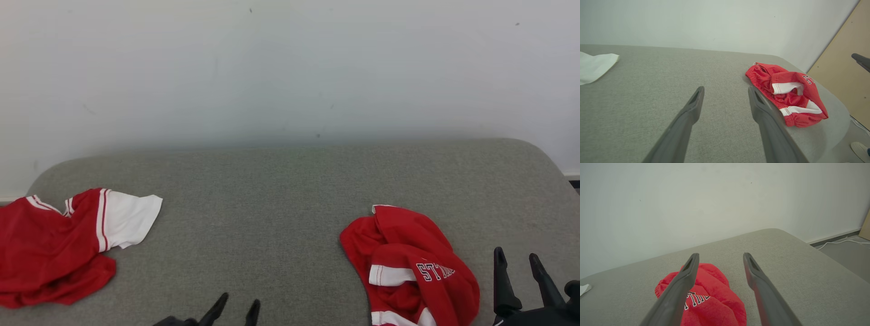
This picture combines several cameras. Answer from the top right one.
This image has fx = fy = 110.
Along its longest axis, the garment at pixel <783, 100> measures 7.5 inches.
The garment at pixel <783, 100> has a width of 4.2 inches.
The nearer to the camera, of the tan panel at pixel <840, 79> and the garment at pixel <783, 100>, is the garment.
